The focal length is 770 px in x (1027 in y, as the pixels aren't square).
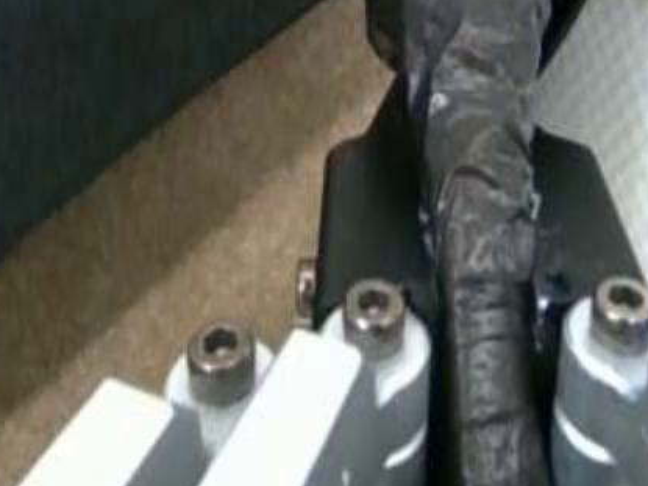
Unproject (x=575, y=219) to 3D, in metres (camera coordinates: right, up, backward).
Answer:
(0.037, 0.003, -0.110)

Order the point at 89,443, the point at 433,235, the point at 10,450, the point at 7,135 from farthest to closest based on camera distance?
1. the point at 10,450
2. the point at 7,135
3. the point at 433,235
4. the point at 89,443

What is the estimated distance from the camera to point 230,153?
55.6 cm

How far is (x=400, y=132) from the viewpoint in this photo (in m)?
0.126

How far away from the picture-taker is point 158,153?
0.559 meters

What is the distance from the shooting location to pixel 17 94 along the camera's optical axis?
0.236m

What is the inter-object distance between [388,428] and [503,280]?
0.022 m

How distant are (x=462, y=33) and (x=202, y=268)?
446 millimetres

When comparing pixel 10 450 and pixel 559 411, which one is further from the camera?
pixel 10 450

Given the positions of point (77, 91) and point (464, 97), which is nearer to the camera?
point (464, 97)

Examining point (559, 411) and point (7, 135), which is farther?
point (7, 135)

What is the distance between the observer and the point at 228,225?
0.551 meters

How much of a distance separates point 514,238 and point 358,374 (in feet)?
0.101

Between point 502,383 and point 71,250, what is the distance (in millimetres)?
492

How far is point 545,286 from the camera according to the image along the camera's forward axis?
0.331 feet

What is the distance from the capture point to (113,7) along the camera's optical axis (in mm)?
239

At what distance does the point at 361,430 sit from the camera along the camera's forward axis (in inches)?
3.45

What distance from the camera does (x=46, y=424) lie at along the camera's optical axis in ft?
1.695

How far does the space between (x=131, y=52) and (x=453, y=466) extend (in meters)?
0.200

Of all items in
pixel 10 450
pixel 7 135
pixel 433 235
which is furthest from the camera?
pixel 10 450

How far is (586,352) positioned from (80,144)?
22.5cm

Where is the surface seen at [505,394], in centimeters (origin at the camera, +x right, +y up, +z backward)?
(2.3, -1.4, -9.6)

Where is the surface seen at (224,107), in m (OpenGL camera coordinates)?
(-0.072, 0.076, -0.560)
